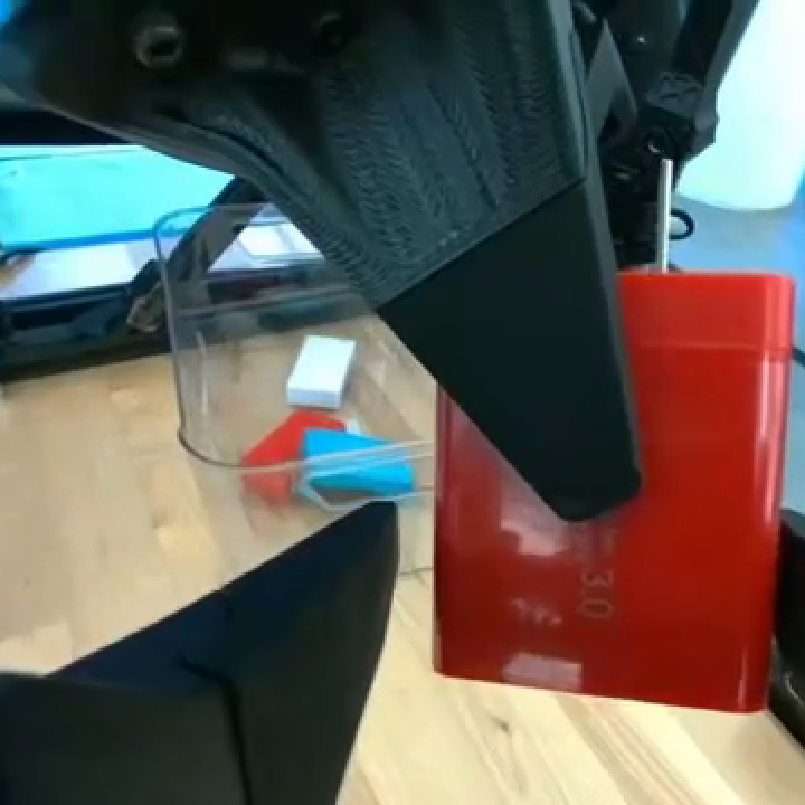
Identify whether the red plastic plug-in charger block at (273, 450) is left or right of the gripper in the image.
left
find the forward offset of the red plastic plug-in charger block at (273, 450) from the fingertips along the tool axis
I need it in millimeters. Roughly is fine.
approximately 296 mm
